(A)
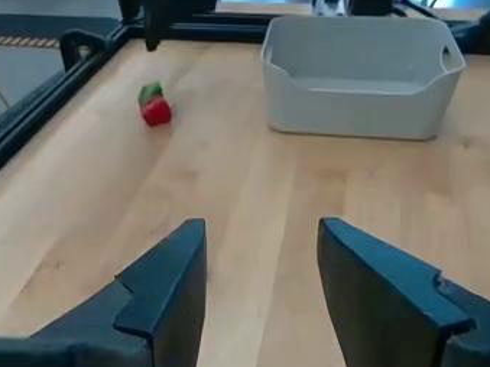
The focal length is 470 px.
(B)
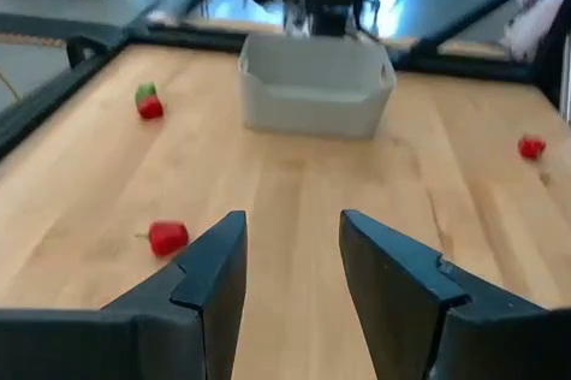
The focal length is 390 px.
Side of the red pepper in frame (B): left.
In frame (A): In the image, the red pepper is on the left.
